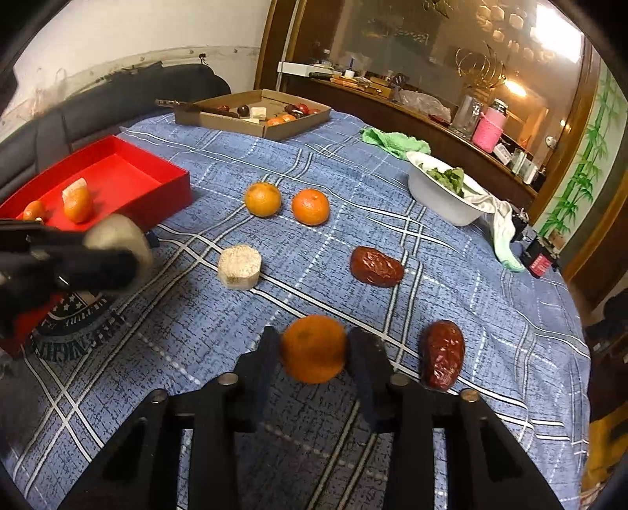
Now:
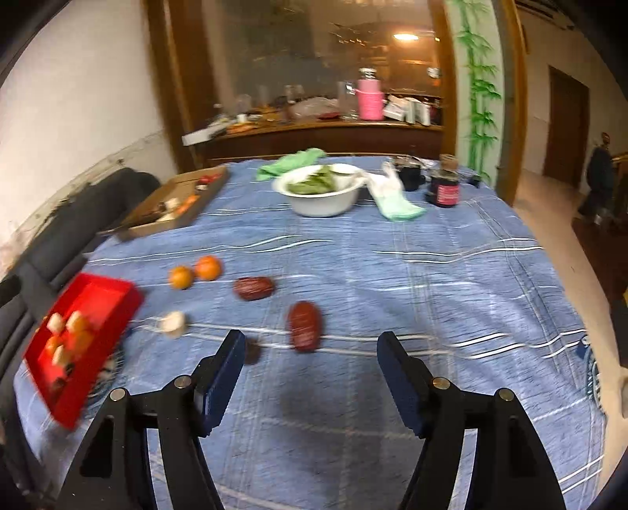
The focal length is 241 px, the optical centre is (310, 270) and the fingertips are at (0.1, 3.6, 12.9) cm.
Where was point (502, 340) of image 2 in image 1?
[561, 430]
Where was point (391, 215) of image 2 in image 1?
[503, 258]
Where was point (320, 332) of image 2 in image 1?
[458, 371]
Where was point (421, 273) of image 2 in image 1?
[531, 339]
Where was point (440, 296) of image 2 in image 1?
[533, 368]
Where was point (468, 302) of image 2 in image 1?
[547, 383]
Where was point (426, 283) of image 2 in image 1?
[530, 350]
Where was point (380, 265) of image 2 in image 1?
[505, 312]
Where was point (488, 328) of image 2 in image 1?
[555, 414]
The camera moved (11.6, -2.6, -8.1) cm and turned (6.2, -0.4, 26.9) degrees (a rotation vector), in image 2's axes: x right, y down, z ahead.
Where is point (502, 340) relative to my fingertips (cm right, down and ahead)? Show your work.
Same point in image 1: (561, 430)
Lens distortion: too large to triangulate
Estimated depth ≈ 16.3 cm
Right of the camera ≈ 17.8 cm
Down from the camera ≈ 6.5 cm
Offset = (right, down, depth) - fingertips = (17.8, 6.5, 16.3) - (0.1, 3.6, 12.9) = (17.7, 2.9, 3.4) cm
If I closed now, would that point be between the fingertips? no
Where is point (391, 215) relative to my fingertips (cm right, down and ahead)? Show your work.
Same point in image 1: (503, 258)
Lens distortion: too large to triangulate
Estimated depth ≈ 33.9 cm
Right of the camera ≈ 12.1 cm
Down from the camera ≈ -8.2 cm
Offset = (right, down, depth) - fingertips = (12.1, -8.2, 33.9) - (0.1, 3.6, 12.9) = (12.0, -11.8, 21.0) cm
If I closed now, would that point be between the fingertips? no
